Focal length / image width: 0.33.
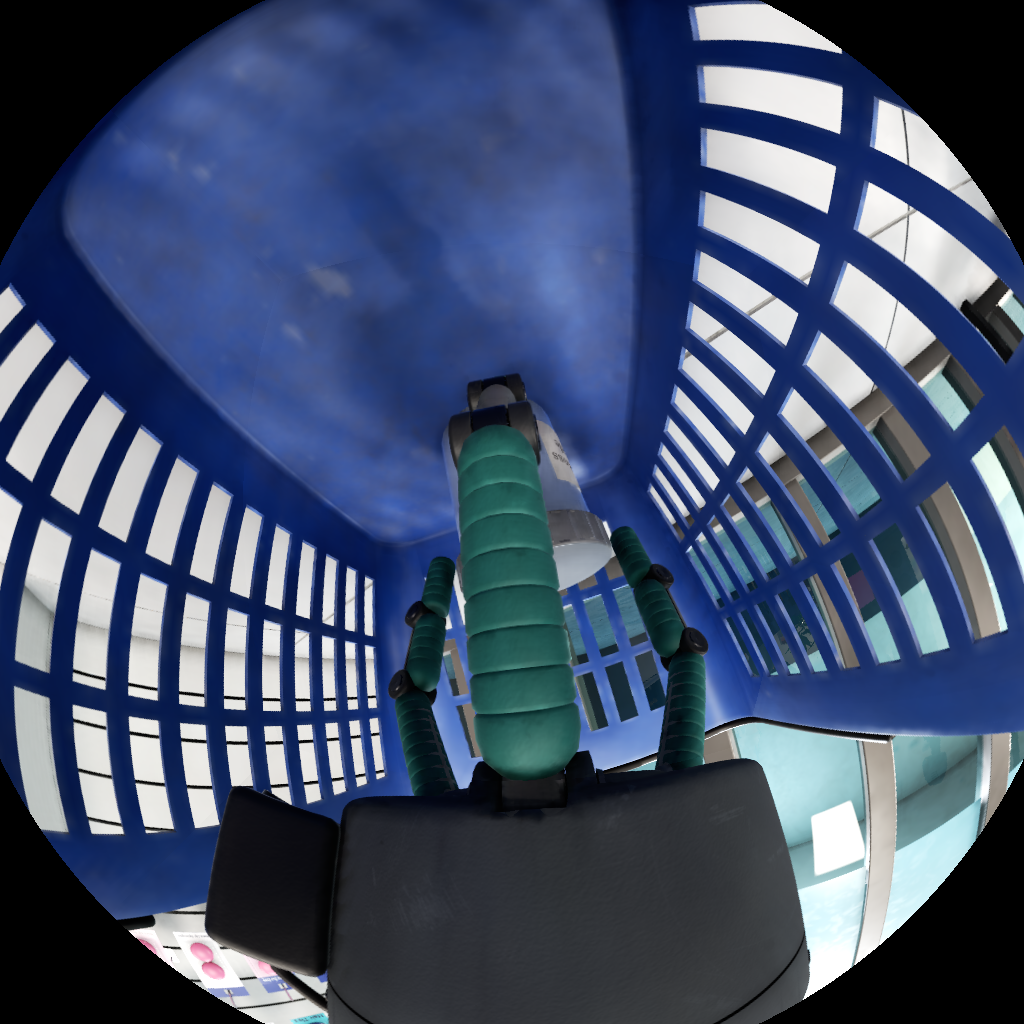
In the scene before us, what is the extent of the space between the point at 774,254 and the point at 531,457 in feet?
0.688

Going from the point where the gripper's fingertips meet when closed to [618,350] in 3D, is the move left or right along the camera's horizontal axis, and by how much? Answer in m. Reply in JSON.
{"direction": "right", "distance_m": 0.052}

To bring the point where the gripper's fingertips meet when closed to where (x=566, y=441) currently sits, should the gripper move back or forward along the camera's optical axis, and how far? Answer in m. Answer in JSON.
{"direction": "forward", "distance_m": 0.051}

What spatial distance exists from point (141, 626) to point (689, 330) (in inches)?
31.44

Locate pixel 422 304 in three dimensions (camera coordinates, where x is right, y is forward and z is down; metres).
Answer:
(-0.037, 0.121, -0.086)

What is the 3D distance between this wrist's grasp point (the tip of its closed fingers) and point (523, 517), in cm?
12.2

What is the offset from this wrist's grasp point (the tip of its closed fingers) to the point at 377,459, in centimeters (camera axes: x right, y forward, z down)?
(-8.7, 1.8, -3.2)

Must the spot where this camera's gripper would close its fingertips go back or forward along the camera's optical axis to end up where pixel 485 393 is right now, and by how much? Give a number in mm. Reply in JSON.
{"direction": "back", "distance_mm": 82}

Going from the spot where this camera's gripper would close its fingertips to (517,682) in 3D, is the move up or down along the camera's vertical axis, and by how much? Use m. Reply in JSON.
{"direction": "down", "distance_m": 0.022}

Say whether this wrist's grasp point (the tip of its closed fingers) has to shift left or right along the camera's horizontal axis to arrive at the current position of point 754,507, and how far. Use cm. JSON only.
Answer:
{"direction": "right", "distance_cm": 10.3}

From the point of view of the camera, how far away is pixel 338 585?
20.8 cm

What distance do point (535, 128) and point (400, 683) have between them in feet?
0.729

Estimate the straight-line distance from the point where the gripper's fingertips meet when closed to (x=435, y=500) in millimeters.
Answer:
96

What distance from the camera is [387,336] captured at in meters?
0.129

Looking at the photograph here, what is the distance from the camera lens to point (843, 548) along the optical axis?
3.10 inches

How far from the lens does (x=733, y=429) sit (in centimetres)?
12.1

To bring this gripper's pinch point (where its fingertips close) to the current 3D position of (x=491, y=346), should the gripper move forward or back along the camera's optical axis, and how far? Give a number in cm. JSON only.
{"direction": "back", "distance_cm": 2.7}

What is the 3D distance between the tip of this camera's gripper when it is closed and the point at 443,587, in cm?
5.8

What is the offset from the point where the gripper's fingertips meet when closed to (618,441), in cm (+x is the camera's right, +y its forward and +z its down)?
(7.2, 6.5, -5.2)

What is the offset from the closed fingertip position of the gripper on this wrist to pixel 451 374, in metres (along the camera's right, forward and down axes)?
(-0.036, -0.019, -0.068)
